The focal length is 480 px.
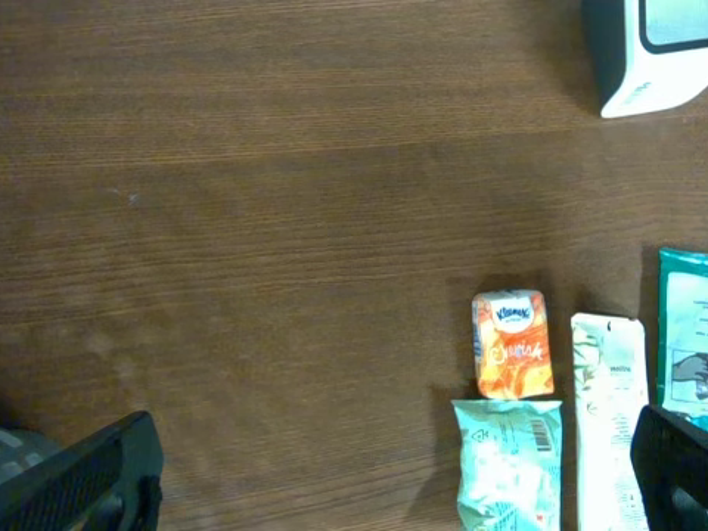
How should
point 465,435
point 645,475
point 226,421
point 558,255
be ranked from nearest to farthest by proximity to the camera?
point 645,475 < point 465,435 < point 226,421 < point 558,255

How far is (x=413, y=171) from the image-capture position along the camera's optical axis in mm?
381

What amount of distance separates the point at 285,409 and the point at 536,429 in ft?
0.60

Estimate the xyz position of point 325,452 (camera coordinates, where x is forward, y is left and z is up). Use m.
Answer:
(0.356, 0.020, -0.137)

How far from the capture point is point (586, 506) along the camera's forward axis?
1.068 ft

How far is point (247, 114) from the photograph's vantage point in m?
0.38

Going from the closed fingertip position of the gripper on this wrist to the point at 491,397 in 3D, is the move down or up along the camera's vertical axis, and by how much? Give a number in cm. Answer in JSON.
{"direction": "down", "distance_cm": 6.2}

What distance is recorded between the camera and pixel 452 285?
14.67 inches

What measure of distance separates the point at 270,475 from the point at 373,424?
0.08 meters

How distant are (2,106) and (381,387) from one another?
0.35 meters

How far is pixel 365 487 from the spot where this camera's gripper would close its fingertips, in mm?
290

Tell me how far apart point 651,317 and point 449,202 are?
7.69 inches

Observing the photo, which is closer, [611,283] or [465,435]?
[465,435]

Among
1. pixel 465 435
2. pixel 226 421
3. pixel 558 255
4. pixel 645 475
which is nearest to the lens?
pixel 645 475

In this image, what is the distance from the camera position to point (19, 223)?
14.39 inches

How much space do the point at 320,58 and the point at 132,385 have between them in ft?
0.94

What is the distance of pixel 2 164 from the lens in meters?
0.37

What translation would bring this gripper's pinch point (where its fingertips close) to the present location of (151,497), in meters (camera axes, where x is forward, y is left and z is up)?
(0.002, 0.048, -0.012)

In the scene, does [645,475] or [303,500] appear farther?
[303,500]

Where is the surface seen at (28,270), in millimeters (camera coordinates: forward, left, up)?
(362, 230, -4)

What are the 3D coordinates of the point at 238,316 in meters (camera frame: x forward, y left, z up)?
(0.364, 0.085, -0.038)

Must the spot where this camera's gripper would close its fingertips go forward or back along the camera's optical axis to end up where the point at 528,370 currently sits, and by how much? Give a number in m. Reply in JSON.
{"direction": "forward", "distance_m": 0.243}

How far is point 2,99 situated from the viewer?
0.38 metres

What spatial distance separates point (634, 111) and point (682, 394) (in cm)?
23.6

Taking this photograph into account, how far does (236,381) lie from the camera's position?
1.177 feet

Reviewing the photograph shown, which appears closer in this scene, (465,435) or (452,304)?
(465,435)

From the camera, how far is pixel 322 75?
38.7 centimetres
